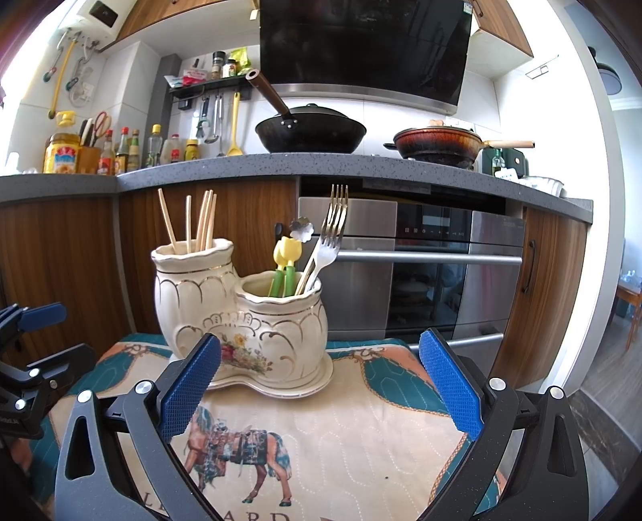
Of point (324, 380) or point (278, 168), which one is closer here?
point (324, 380)

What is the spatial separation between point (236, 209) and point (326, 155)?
0.681 feet

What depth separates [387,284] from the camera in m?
0.519

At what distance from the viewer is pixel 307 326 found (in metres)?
0.205

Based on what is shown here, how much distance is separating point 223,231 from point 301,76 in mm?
804

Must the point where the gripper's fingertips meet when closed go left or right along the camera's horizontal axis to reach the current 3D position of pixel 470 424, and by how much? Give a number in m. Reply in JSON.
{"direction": "right", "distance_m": 0.046}

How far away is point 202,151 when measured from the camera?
0.926m

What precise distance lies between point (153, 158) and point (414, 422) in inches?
41.25

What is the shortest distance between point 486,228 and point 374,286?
0.314m

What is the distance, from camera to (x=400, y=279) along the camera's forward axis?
0.519 metres

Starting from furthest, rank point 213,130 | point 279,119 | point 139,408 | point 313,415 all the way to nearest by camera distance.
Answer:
point 213,130
point 279,119
point 313,415
point 139,408

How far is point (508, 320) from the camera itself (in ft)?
1.815

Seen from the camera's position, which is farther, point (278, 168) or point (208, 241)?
point (278, 168)

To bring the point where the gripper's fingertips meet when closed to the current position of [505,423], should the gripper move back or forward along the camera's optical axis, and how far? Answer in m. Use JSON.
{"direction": "back", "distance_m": 0.087}

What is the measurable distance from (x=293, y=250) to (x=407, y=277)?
34.2 cm

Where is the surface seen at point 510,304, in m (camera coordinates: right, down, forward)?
(0.529, 0.111, 0.536)

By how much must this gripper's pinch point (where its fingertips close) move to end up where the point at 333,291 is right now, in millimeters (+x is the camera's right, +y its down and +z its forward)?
(24, 20, 390)

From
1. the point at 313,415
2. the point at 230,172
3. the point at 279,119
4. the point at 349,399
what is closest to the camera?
the point at 313,415

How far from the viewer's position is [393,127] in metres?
0.953

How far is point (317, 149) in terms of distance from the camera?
2.206ft

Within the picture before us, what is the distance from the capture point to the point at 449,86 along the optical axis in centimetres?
79.0

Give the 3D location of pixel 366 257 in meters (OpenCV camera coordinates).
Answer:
(0.084, -0.013, 0.459)

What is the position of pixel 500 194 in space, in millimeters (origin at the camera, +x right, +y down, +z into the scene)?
(418, -163, 448)

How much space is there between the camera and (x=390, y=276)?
514 mm

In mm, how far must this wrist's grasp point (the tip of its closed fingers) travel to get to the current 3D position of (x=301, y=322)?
76

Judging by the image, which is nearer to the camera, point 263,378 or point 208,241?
point 263,378

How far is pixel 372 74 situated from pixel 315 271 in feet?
3.331
